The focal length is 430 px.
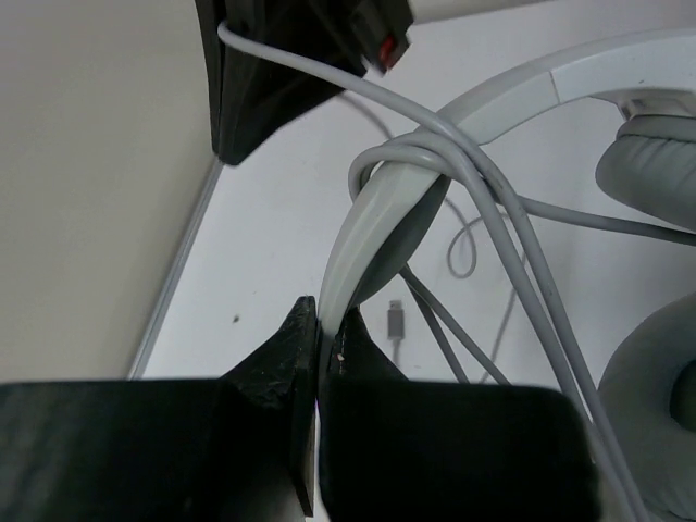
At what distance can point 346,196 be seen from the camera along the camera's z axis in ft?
2.024

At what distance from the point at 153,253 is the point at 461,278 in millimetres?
507

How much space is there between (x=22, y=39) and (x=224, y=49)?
0.530m

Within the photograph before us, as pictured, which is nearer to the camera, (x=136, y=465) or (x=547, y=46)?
(x=136, y=465)

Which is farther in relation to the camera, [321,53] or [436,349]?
[436,349]

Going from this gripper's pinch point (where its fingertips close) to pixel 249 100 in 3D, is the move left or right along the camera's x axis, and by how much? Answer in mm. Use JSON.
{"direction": "left", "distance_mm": 34}

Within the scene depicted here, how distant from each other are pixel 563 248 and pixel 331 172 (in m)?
0.341

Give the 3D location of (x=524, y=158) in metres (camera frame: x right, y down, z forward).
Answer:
(0.217, -0.131, 0.523)

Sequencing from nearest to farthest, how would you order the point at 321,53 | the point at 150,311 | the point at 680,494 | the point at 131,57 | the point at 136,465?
the point at 136,465
the point at 680,494
the point at 321,53
the point at 131,57
the point at 150,311

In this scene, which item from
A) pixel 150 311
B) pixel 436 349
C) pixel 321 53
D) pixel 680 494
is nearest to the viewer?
pixel 680 494

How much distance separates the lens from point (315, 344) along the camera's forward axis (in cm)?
11.1

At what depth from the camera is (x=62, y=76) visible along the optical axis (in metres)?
0.554

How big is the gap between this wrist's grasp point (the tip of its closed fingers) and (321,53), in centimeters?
10.2

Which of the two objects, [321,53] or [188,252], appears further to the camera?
[188,252]

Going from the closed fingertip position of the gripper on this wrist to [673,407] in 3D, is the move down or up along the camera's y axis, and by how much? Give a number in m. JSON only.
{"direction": "down", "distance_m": 0.033}

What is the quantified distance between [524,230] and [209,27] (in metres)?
0.134

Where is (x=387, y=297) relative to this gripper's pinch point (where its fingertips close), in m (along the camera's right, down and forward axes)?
(0.055, 0.024, 0.381)

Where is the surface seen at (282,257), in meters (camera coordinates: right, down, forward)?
(-0.096, -0.011, 0.625)

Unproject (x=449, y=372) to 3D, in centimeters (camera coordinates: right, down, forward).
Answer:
(11.1, 11.7, 46.5)

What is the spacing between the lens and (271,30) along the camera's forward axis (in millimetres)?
145

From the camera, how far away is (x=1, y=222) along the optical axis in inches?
20.25

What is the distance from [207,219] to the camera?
726 mm

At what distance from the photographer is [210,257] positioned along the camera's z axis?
688mm

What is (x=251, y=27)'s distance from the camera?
5.59 inches

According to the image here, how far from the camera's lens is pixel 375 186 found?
0.110 metres

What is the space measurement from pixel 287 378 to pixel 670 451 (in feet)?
0.447

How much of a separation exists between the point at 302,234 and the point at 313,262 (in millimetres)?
53
